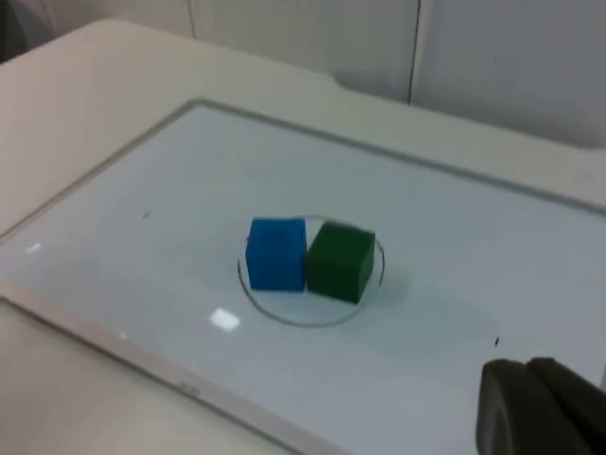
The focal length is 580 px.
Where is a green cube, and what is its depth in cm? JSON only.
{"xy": [339, 260], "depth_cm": 48.3}
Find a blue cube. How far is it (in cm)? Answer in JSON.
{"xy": [276, 246], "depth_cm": 49.9}
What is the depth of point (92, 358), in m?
0.486
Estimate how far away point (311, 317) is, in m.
0.505
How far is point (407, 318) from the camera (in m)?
0.502
